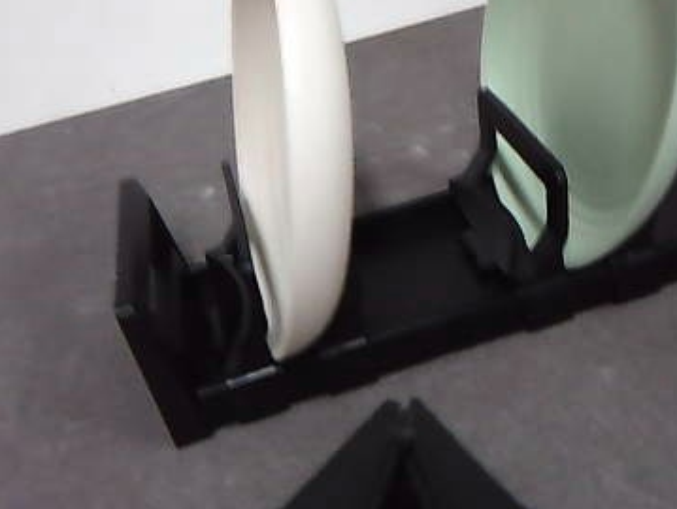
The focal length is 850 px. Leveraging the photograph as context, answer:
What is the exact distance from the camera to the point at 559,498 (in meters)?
0.318

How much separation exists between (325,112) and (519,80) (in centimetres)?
20.5

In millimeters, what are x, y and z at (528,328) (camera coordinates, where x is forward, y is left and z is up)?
(394, -89, -35)

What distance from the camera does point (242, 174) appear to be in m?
0.470

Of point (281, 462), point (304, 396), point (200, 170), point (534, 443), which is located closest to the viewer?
point (534, 443)

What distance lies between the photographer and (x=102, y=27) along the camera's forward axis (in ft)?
2.372

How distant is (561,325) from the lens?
15.54 inches

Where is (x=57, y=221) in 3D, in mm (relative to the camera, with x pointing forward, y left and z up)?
(595, 189, 22)

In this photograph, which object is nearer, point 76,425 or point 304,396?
point 304,396

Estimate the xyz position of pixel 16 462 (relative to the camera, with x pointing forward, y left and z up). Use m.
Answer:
(0.405, 0.147, -0.095)

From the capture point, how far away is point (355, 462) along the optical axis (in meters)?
0.107

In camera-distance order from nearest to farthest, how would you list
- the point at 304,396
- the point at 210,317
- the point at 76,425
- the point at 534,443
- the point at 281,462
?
the point at 534,443 → the point at 281,462 → the point at 304,396 → the point at 76,425 → the point at 210,317

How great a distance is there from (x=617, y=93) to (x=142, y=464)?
26.9 cm

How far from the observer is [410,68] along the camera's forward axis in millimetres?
678

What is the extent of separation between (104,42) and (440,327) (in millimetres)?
466

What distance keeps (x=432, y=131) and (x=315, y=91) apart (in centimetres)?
30.9

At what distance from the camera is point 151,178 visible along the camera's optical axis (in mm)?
620

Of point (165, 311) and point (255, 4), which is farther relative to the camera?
point (255, 4)

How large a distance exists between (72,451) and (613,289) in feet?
0.855

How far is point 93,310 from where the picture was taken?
0.496 m

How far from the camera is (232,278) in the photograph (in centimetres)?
44.3

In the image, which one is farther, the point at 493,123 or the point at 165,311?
the point at 493,123

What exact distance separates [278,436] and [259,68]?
0.606 feet
